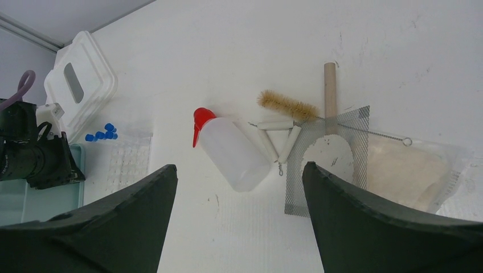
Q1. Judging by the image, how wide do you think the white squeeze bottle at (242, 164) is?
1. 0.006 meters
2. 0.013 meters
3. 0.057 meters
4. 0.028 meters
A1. 3

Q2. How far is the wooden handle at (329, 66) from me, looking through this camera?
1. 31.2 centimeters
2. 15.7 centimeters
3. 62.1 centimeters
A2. 1

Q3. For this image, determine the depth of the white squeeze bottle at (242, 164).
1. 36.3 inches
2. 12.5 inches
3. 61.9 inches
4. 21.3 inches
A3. 2

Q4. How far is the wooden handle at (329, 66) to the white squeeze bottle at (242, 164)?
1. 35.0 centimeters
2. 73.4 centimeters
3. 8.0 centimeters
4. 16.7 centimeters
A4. 4

